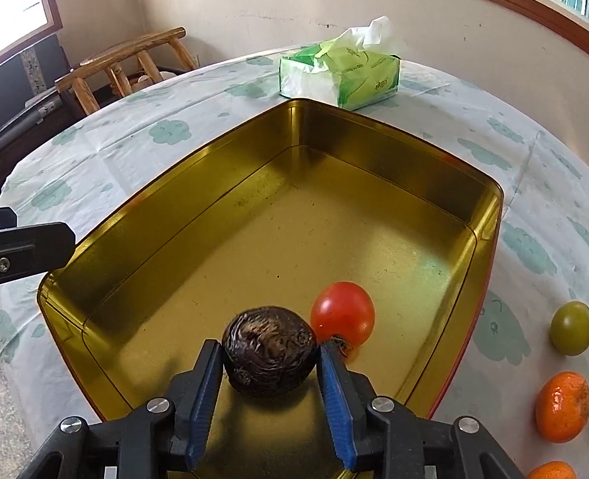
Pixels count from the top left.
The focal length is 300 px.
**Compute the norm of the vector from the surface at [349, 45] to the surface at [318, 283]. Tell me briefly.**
Taking depth into account, the surface at [349, 45] and the surface at [318, 283] are 11.7 inches apart.

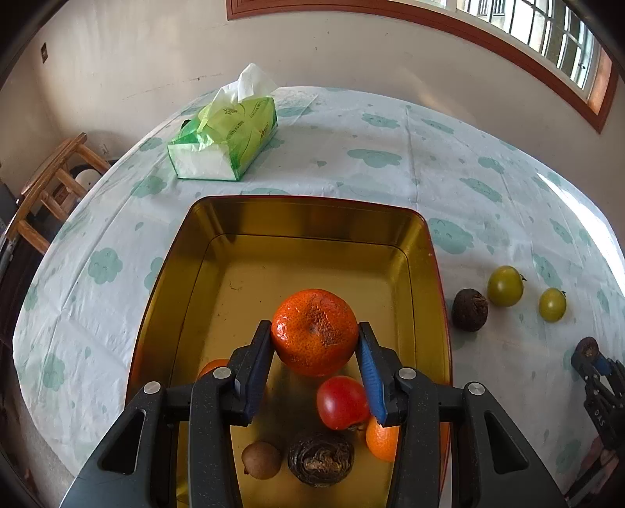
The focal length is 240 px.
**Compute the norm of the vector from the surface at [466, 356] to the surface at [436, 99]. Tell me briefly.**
Taking depth into account, the surface at [466, 356] and the surface at [436, 99] are 33.3 inches apart.

